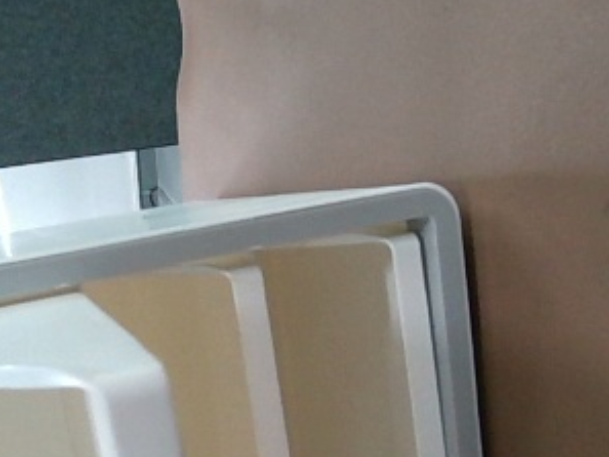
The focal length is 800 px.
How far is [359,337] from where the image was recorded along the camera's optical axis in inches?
13.74

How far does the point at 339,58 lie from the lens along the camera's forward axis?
0.41 meters

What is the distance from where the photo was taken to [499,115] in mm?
294

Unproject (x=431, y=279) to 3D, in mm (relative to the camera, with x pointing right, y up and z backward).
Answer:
(49, -21, -317)

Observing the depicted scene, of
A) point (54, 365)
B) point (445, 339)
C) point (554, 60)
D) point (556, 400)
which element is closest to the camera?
point (54, 365)

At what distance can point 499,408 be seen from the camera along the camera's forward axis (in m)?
0.32

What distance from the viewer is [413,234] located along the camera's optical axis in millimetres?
315

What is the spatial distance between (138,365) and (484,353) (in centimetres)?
19.2

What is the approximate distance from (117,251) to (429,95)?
0.477ft

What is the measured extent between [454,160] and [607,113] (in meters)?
0.08

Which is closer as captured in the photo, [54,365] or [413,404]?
[54,365]

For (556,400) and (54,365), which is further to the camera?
(556,400)

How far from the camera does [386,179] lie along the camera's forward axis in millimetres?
377

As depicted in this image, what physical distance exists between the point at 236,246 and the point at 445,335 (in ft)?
0.30

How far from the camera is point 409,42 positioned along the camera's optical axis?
344 mm

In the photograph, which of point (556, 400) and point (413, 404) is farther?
point (413, 404)

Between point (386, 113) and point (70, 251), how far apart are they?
168mm

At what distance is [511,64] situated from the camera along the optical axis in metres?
0.28

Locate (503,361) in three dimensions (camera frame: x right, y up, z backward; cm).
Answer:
(7.5, -5.1, -31.0)

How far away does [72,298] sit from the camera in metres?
0.26

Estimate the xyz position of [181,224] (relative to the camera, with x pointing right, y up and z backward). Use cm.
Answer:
(-4.4, 0.1, -27.8)

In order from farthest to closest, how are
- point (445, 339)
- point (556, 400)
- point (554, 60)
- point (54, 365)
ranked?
point (445, 339) > point (556, 400) > point (554, 60) > point (54, 365)
